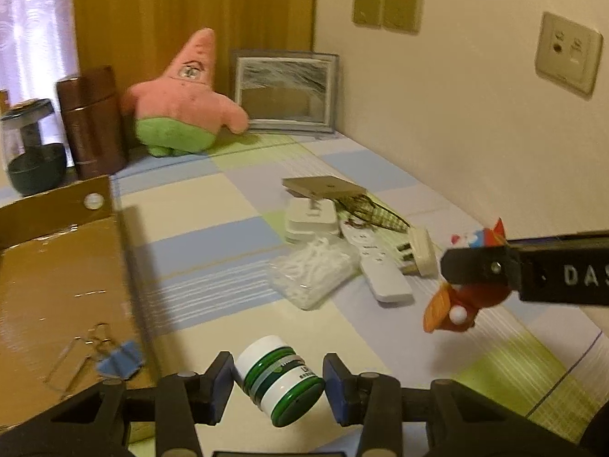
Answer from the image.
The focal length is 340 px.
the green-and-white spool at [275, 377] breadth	3.7 centimeters
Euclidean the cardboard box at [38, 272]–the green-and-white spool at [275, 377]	36.1 centimeters
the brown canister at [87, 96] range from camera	43.7 centimeters
